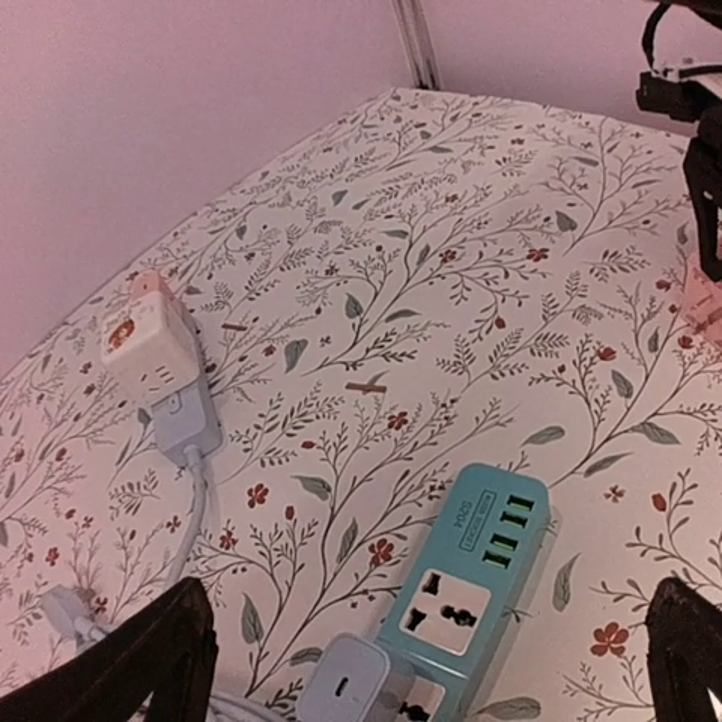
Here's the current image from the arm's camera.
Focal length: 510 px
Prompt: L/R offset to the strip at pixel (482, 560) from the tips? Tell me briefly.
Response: About 2.4 cm right.

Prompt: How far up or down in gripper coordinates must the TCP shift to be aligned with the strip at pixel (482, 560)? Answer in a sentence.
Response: The gripper should go 9.7 cm down.

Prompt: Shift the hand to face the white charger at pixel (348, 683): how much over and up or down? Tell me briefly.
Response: 3.1 cm left and 9.4 cm down.

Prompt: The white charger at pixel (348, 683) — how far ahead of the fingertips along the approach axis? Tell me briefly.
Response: Roughly 3.4 cm.

